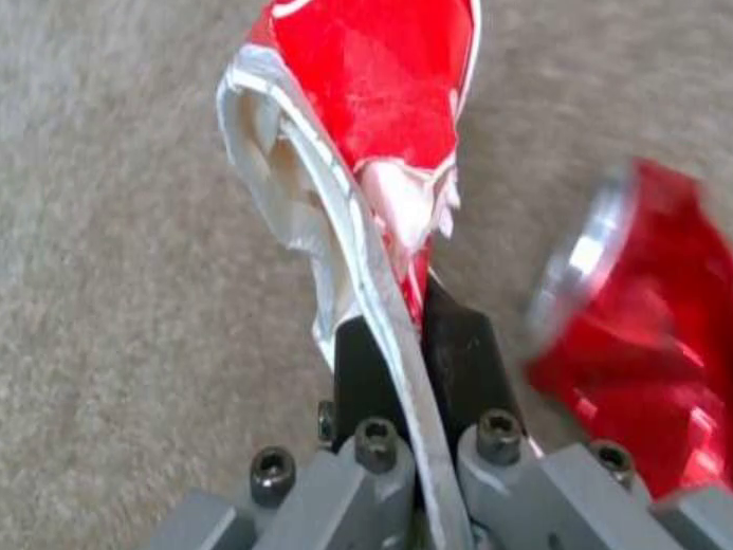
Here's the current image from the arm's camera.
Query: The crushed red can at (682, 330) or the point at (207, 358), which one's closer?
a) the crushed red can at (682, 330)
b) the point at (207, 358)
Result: a
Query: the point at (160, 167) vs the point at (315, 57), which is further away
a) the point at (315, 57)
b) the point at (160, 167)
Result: b
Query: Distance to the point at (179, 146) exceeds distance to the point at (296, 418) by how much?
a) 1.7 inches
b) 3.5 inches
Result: a
